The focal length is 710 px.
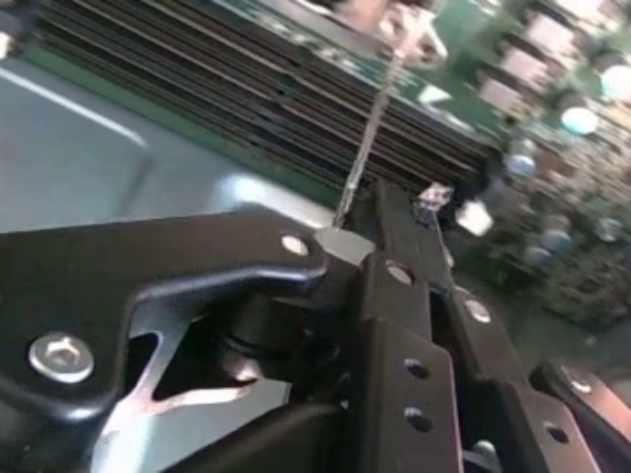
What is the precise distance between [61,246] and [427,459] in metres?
0.051

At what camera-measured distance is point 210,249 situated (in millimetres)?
102

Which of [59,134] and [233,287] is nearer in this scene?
[233,287]

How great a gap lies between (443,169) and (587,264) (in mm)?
64

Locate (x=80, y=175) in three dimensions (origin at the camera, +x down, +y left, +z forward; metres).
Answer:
(-0.017, 0.065, 0.199)

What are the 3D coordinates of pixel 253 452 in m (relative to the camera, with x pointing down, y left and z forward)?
(0.024, 0.007, 0.076)

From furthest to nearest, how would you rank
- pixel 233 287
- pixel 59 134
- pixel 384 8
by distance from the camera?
pixel 59 134
pixel 384 8
pixel 233 287

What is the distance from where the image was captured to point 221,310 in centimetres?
10.6

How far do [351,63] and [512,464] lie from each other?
136 millimetres

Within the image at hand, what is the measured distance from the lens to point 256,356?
0.356 feet

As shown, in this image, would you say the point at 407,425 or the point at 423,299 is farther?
the point at 423,299

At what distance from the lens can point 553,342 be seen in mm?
245

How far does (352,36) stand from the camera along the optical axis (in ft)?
0.629

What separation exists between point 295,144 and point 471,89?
5.5 cm

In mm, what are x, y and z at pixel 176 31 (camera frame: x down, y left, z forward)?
(-56, 38, 197)

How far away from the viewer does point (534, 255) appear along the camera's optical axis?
226mm

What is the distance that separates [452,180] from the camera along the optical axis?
216 mm

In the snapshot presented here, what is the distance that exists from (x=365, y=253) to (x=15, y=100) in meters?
0.128

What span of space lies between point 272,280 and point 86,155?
0.119 m

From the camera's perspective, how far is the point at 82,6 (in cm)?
19.6

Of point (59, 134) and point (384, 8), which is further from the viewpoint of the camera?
point (59, 134)

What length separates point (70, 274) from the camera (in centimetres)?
8.4

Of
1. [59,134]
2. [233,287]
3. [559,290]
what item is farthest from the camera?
[559,290]
